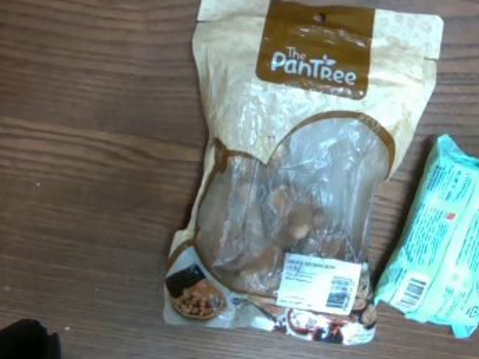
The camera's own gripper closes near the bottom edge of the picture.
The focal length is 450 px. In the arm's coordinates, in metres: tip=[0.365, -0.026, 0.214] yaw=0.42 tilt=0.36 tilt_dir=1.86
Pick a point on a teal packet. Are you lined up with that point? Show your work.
Teal packet: at (475, 194)
Spot straight below the gripper: (253, 209)
Offset right in the picture ≈ 0.145 m
Offset up in the picture ≈ 0.011 m
Picture right, in the arm's axes = (cos(yaw), sin(yaw)) = (cos(0.42), sin(0.42)) = (0.913, 0.408)
Picture up, in the arm's axes = (-sin(yaw), cos(yaw)) = (-0.408, 0.913)
Move = offset right × picture right + offset up × picture up = 0.145 × (0.913, 0.408) + 0.011 × (-0.408, 0.913) = (0.128, 0.069) m
Target = tip + move = (0.365, -0.026) + (0.128, 0.069) = (0.493, 0.043) m
Length of the move = √(0.128² + 0.069²) = 0.145 m
Lined up (within 0.02 m)? 0.145 ≥ 0.02, so no
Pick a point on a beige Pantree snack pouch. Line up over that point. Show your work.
Beige Pantree snack pouch: at (317, 74)
Spot straight below the gripper: (253, 209)
Offset right in the picture ≈ 0.039 m
Offset up in the picture ≈ 0.085 m
Picture right, in the arm's axes = (cos(yaw), sin(yaw)) = (cos(0.42), sin(0.42)) = (0.913, 0.408)
Picture up, in the arm's axes = (-sin(yaw), cos(yaw)) = (-0.408, 0.913)
Move = offset right × picture right + offset up × picture up = 0.039 × (0.913, 0.408) + 0.085 × (-0.408, 0.913) = (0.001, 0.094) m
Target = tip + move = (0.365, -0.026) + (0.001, 0.094) = (0.366, 0.068) m
Length of the move = √(0.001² + 0.094²) = 0.094 m
Lined up already (within 0.02 m)? 0.094 ≥ 0.02, so no
